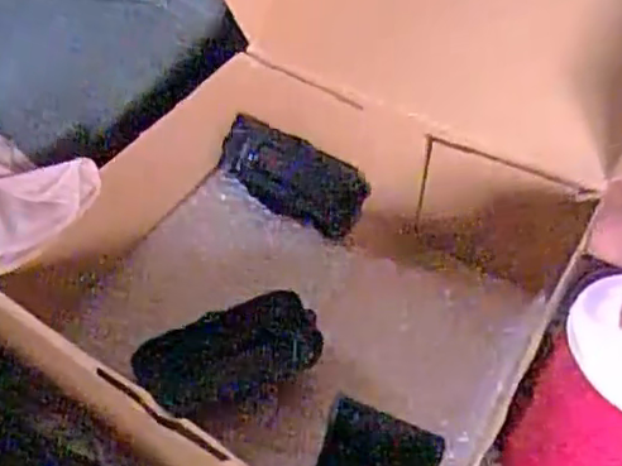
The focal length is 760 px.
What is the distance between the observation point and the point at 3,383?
39.2cm

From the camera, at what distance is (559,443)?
17.41 inches

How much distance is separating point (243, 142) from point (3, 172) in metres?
0.205

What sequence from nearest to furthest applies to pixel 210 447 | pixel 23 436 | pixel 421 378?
1. pixel 210 447
2. pixel 23 436
3. pixel 421 378

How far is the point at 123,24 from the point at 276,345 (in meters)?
0.298

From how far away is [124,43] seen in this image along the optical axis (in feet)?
2.028

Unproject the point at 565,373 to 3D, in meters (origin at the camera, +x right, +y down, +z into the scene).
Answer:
(0.127, 0.070, 0.421)

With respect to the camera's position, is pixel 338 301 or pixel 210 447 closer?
pixel 210 447

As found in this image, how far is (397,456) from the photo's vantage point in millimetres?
394

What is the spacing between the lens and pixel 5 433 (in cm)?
39.3

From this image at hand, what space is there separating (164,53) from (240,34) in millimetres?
111

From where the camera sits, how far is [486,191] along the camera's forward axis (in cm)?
51.6

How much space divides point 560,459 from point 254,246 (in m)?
0.227

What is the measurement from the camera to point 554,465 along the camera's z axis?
448 mm

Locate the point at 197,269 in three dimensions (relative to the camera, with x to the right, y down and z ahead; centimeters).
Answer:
(-8.1, 2.6, 53.6)

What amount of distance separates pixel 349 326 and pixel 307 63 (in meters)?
0.183

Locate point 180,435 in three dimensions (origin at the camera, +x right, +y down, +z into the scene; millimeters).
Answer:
(-60, 91, 350)

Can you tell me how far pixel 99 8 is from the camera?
58.0 cm

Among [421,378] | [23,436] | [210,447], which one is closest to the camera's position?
[210,447]

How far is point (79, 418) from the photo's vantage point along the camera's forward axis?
0.395 m

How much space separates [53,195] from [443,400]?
0.267 m

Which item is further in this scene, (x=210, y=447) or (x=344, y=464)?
(x=344, y=464)
